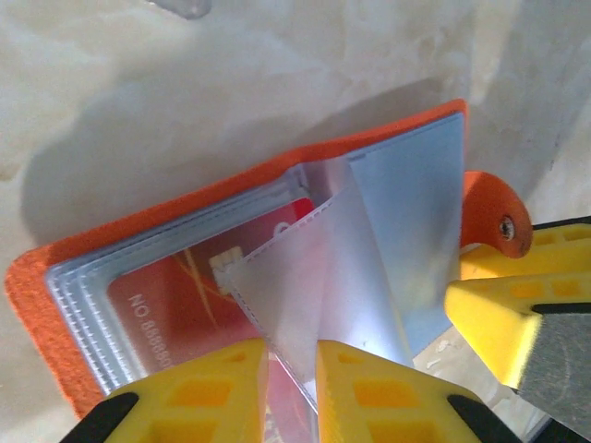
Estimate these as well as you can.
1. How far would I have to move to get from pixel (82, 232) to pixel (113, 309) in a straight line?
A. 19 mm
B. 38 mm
A. 19 mm
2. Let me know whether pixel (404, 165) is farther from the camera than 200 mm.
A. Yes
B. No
B. No
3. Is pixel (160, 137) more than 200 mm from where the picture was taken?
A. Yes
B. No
B. No
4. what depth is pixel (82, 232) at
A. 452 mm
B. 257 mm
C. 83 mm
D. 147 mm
C. 83 mm
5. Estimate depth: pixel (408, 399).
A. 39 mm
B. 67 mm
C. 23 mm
B. 67 mm
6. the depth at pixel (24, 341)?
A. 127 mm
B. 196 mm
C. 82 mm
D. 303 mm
C. 82 mm
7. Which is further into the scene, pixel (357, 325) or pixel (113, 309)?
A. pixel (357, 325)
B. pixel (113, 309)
A. pixel (357, 325)
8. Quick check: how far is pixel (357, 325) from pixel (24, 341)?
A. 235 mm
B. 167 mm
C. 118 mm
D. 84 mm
D. 84 mm
